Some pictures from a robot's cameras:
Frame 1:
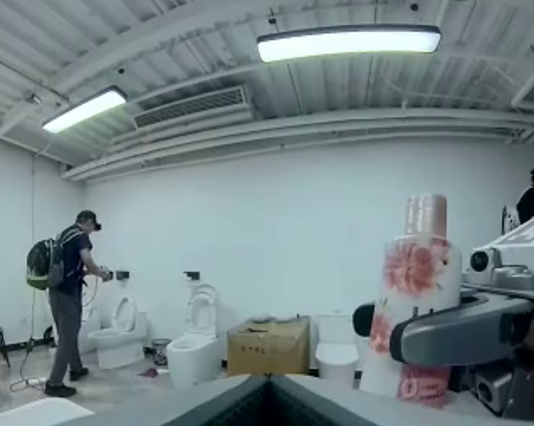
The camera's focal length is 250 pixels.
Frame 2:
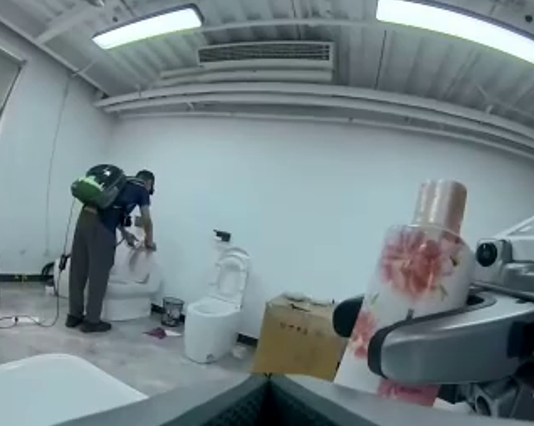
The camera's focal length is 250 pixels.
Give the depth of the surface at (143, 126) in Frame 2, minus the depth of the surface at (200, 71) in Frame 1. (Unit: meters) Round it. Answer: 1.1 m
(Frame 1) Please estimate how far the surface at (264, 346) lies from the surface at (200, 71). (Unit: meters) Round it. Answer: approximately 2.4 m
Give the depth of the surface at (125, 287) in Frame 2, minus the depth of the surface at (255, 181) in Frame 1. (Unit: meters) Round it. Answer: -0.7 m
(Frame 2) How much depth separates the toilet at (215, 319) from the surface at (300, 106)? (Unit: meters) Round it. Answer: approximately 0.9 m
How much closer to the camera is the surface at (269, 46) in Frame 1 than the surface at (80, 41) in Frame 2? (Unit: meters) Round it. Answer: 0.8 m
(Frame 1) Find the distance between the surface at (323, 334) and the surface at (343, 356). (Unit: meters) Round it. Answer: approximately 0.3 m
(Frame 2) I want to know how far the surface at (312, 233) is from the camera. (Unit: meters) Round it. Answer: approximately 2.5 m
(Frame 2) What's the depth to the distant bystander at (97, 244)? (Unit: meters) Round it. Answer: approximately 1.8 m
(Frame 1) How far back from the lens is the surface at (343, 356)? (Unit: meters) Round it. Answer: approximately 1.9 m
